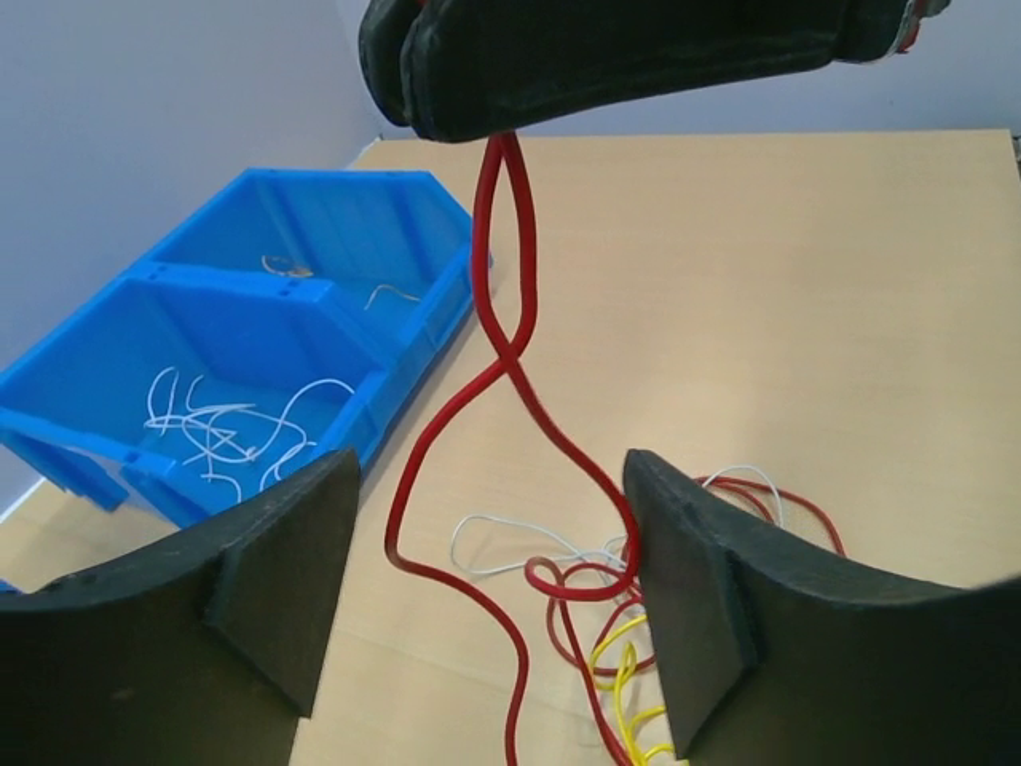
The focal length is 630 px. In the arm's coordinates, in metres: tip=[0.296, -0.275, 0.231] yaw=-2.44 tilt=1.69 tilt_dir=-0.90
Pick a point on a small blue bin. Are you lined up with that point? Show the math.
Small blue bin: pixel (321, 283)
Going straight down, the gripper lands at: (607, 743)
Offset right in the image ≈ -0.147 m
Offset up in the image ≈ 0.252 m
Image right, in the arm's axes = (cos(yaw), sin(yaw)) = (cos(-2.44), sin(-2.44)) = (-0.764, -0.645)
Image up, in the arm's axes = (-sin(yaw), cos(yaw)) = (0.645, -0.764)
Move = offset right × image right + offset up × image up = -0.147 × (-0.764, -0.645) + 0.252 × (0.645, -0.764) = (0.275, -0.098) m
Target = tip + move = (0.296, -0.275) + (0.275, -0.098) = (0.571, -0.373) m
Distance to move = √(0.275² + (-0.098)²) = 0.292 m
Lined up (within 0.02 m)? 0.292 ≥ 0.02, so no
